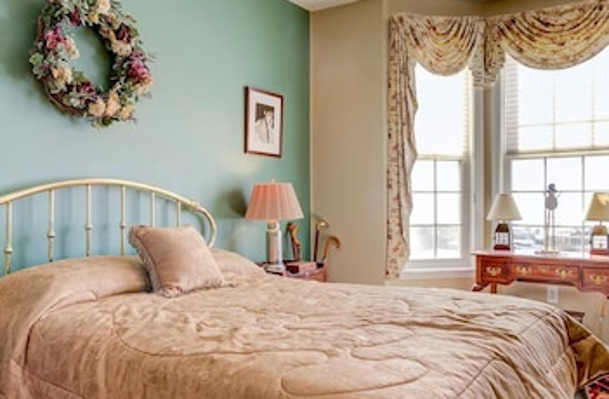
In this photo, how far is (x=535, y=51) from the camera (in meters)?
4.51

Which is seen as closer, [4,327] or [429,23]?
[4,327]

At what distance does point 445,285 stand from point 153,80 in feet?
9.33

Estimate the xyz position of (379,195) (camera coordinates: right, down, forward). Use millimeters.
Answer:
(584, -24, 4552)

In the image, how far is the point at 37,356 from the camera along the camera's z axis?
1.93 m

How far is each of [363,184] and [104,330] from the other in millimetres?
3038

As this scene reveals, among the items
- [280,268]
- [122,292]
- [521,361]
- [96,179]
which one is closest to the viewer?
[521,361]

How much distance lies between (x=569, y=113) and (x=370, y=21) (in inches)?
66.7

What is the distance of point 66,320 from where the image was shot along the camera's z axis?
1.99m

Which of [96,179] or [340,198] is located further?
[340,198]

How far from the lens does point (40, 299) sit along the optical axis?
6.92 ft

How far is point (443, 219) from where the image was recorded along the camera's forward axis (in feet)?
15.7

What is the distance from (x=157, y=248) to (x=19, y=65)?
1.10 metres

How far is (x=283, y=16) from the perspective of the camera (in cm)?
464

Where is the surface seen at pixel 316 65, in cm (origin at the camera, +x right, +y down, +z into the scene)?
(9, -112, 491)

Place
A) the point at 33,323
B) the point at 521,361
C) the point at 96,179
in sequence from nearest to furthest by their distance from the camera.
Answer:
the point at 521,361, the point at 33,323, the point at 96,179

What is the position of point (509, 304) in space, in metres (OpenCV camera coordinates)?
(0.83, 0.43, 2.33)

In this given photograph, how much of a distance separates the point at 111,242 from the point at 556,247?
3360mm

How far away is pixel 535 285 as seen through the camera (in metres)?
4.63

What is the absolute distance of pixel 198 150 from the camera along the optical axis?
3.77 m

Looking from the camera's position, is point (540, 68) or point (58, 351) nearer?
point (58, 351)

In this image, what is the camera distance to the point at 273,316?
2.12 m

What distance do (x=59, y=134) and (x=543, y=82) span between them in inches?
142
